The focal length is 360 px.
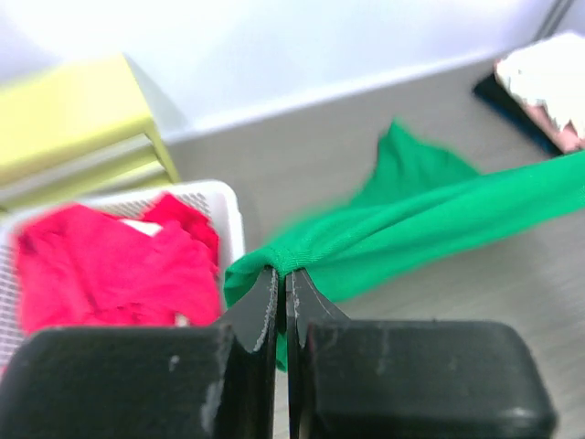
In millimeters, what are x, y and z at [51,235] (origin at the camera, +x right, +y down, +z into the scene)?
(-348, 20, 512)

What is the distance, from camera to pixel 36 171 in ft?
1.636

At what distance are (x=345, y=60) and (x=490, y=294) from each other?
52.5cm

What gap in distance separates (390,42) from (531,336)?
0.604 metres

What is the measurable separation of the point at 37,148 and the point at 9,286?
19.6 cm

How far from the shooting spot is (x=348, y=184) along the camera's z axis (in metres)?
0.665

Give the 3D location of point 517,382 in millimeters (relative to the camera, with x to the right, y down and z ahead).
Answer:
(20, 14, 31)

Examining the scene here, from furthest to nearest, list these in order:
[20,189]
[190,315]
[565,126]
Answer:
[565,126] → [20,189] → [190,315]

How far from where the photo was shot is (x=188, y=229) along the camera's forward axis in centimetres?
54.1

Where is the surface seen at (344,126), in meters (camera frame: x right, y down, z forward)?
(0.105, -0.197, 0.744)

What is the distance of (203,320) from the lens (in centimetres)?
46.4

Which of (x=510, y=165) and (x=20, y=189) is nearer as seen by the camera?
(x=20, y=189)

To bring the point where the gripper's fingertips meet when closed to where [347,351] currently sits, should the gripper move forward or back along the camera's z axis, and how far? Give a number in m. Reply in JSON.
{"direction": "back", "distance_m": 0.116}

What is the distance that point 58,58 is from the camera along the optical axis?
0.551 metres

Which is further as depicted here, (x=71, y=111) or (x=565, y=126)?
(x=565, y=126)

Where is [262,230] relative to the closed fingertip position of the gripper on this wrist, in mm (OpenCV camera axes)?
(-49, -4, 469)

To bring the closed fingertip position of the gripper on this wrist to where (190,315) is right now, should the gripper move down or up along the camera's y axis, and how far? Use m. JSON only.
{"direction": "down", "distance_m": 0.102}

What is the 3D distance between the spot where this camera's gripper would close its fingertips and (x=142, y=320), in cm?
38.7

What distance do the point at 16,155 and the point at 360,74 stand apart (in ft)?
2.126

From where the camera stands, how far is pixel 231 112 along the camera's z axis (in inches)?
29.47

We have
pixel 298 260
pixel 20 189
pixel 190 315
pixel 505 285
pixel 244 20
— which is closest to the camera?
pixel 298 260

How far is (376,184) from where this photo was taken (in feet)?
2.149

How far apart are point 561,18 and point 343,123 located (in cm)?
59.2

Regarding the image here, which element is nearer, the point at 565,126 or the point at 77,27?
the point at 77,27

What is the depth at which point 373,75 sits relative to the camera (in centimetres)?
80.1

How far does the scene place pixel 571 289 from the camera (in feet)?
1.794

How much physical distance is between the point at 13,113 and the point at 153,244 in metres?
0.278
